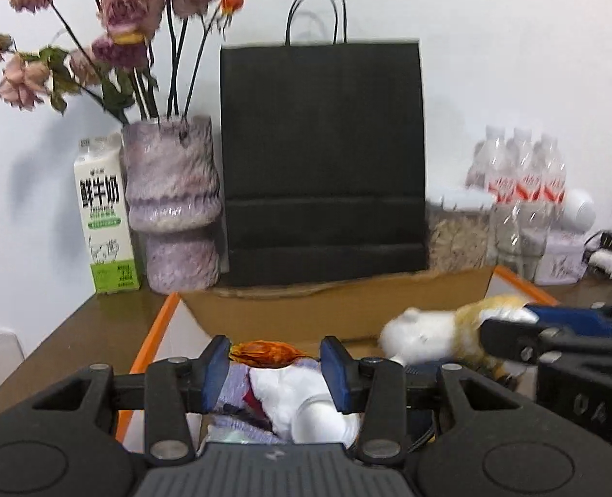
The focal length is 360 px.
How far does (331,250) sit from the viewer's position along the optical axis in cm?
47.0

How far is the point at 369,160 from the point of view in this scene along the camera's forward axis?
1.440ft

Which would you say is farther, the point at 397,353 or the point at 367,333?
the point at 367,333

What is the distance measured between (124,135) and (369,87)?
0.323 metres

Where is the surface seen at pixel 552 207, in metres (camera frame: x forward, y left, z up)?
(0.523, -0.433, 0.073)

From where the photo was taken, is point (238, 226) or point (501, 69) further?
point (501, 69)

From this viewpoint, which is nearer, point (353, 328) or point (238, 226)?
point (353, 328)

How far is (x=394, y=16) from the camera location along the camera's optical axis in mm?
481

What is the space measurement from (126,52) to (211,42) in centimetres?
20.6

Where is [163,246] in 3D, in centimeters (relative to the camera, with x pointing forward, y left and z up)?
(46.7, 19.4, 0.4)

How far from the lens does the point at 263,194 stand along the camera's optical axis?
0.450m

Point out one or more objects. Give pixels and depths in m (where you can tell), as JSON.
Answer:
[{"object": "small orange dried bud", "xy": [264, 351]}, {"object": "orange cardboard box", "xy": [157, 334], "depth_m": 0.248}]

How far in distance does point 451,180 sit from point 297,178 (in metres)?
0.282

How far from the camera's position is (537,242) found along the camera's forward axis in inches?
18.30

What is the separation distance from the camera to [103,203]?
1.508 ft

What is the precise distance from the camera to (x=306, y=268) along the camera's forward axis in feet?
1.555

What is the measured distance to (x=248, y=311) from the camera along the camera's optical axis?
336 millimetres

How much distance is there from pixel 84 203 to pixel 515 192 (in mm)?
665
